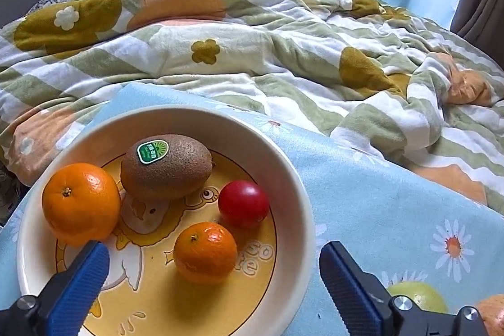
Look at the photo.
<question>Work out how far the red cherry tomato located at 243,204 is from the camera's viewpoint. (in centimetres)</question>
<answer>17 centimetres</answer>
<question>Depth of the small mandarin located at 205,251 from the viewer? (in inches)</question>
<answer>6 inches</answer>
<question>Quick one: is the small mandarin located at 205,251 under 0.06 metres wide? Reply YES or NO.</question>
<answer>YES</answer>
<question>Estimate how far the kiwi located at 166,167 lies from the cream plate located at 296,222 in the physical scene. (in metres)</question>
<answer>0.09 metres</answer>
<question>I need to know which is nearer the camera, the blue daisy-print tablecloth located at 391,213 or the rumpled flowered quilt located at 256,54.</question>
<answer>The blue daisy-print tablecloth</answer>
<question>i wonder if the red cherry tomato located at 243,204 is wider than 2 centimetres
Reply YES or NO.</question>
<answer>YES</answer>
